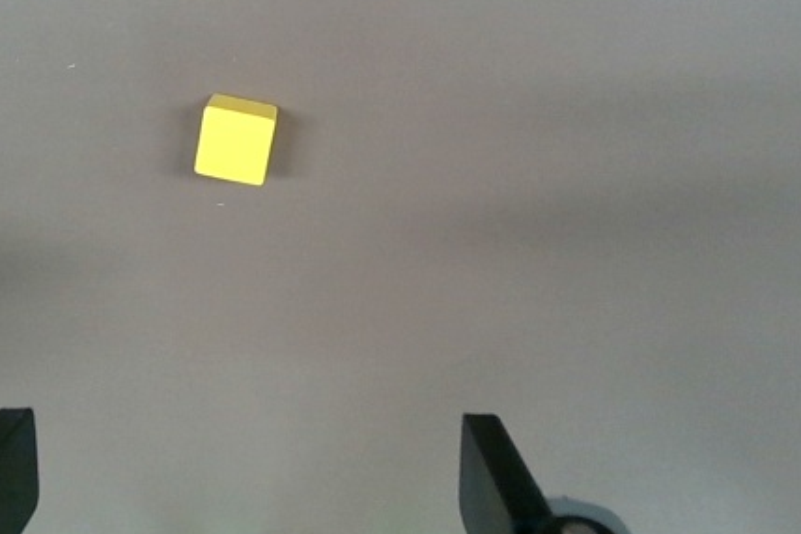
Question: What's the fingertip-to-target distance if the target is the block at pixel column 236, row 139?
(1) 120 centimetres
(2) 19 centimetres
(3) 35 centimetres
(4) 65 centimetres
Answer: (3) 35 centimetres

